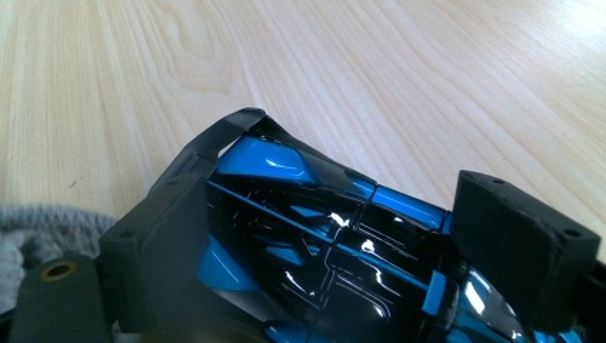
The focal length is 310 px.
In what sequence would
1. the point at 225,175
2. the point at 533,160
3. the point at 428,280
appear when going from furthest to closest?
the point at 533,160 > the point at 225,175 > the point at 428,280

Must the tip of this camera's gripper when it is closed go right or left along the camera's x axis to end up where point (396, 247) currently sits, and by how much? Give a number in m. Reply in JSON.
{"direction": "right", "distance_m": 0.018}

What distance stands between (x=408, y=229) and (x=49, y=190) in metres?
0.154

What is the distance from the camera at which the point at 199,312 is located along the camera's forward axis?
0.263 ft

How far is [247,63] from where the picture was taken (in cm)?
17.6

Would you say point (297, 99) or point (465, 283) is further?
point (297, 99)

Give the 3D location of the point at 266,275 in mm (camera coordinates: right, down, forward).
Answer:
(-11, 31, 91)

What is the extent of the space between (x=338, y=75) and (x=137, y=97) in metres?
0.109

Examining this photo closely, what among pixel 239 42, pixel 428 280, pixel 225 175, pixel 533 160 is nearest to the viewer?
pixel 428 280

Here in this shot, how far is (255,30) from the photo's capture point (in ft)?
0.623

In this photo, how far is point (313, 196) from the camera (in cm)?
10.2

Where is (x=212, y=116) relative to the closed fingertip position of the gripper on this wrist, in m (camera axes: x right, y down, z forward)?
(-0.055, -0.034, 0.046)

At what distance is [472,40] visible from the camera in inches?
7.09

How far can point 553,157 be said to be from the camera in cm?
14.0

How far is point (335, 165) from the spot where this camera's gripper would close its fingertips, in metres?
0.009

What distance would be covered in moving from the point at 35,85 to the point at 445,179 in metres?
0.223

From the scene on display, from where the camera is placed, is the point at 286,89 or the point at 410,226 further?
the point at 286,89

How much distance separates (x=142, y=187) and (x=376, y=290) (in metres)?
0.110

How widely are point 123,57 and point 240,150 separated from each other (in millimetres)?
124

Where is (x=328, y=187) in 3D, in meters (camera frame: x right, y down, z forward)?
(0.008, 0.006, 0.104)

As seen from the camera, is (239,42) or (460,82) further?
(239,42)

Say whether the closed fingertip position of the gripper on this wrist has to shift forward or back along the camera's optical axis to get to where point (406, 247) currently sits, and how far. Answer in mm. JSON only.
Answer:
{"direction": "back", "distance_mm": 23}

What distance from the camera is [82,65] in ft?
0.593

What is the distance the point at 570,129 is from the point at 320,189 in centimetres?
13.3

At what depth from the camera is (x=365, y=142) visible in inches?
5.81

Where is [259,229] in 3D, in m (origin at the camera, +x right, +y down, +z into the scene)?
(-0.013, 0.018, 0.096)

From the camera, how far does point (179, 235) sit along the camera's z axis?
0.230ft
